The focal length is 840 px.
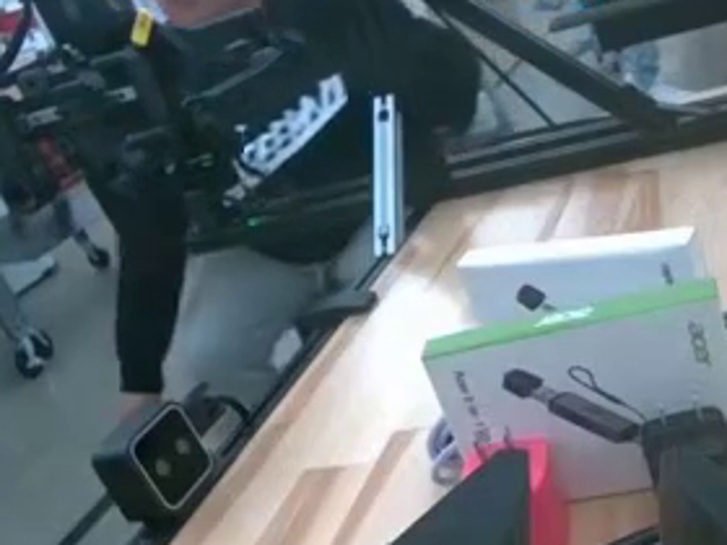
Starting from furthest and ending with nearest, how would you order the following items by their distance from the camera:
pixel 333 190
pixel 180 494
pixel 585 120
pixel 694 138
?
pixel 333 190 → pixel 585 120 → pixel 694 138 → pixel 180 494

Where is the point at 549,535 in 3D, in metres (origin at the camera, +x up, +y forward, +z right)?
(-0.100, 0.307, 0.070)

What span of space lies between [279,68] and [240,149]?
94 millimetres

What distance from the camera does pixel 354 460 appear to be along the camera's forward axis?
442mm

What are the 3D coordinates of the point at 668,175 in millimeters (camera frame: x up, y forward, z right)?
(80, 657, 246)

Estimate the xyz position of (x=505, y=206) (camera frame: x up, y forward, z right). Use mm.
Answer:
(57, 727, 124)

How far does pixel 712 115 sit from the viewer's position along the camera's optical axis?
2.236 ft

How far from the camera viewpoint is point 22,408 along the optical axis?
2717 mm

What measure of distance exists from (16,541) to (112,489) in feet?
5.569

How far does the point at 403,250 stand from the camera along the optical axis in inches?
28.37

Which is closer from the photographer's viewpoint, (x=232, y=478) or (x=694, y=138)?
(x=232, y=478)

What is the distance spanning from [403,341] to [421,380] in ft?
0.203

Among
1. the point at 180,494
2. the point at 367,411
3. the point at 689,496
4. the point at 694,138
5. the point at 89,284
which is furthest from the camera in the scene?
the point at 89,284

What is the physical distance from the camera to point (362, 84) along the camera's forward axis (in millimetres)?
802

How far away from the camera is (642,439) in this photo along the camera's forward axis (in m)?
0.299

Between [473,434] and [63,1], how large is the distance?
581 mm

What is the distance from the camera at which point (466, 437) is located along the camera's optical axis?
0.337 metres

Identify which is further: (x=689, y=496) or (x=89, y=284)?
(x=89, y=284)

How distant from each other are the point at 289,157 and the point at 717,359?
65.3cm

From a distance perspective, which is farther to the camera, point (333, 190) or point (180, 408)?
point (333, 190)

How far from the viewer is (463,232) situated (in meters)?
0.708

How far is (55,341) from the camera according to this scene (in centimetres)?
321.8

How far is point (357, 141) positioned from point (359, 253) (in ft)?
0.481
